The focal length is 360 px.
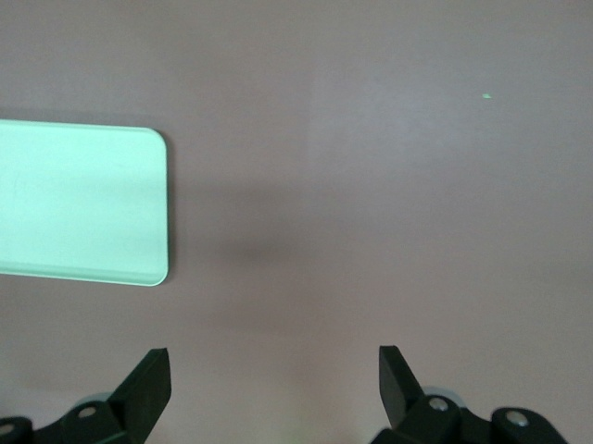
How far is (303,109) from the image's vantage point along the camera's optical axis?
54.0 centimetres

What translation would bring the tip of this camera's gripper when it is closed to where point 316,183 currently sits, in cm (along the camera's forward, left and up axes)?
(39.9, -3.8, 12.2)

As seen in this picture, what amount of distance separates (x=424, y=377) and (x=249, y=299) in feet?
1.092

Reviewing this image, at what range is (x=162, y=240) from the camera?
0.602 meters

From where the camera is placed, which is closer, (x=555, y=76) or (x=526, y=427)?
(x=526, y=427)

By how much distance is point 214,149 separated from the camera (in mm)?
564

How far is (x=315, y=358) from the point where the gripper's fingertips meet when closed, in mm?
499

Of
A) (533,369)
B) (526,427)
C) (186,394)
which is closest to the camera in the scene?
(526,427)

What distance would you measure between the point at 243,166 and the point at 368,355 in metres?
0.385

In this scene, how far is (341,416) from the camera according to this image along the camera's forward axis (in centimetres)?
65.0

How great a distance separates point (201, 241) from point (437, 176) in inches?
15.43

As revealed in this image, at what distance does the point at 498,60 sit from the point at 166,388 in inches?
22.59

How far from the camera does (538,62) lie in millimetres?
498

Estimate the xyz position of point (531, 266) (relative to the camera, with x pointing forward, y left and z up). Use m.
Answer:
(0.560, -0.366, -0.069)

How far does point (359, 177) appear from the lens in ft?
1.818

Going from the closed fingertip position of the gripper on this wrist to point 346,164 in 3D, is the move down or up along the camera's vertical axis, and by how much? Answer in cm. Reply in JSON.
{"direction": "up", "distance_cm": 15.1}

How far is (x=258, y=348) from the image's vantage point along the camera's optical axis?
0.635 metres

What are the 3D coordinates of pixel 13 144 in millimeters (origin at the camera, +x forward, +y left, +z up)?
(584, 470, 130)

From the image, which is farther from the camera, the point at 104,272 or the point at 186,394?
the point at 186,394

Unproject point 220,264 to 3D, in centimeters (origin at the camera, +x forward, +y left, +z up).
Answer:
(60.6, 13.3, -6.9)

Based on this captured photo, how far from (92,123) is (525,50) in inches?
25.97

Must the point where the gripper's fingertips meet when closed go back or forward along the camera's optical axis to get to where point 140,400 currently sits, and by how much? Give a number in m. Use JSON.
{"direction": "back", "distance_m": 0.043}

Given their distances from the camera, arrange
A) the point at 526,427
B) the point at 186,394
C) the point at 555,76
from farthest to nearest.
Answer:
the point at 186,394, the point at 555,76, the point at 526,427

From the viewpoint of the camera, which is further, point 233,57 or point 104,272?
point 104,272

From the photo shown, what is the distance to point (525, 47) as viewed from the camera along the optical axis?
1.627 ft

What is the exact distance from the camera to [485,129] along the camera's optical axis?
523 mm

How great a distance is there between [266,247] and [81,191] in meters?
0.325
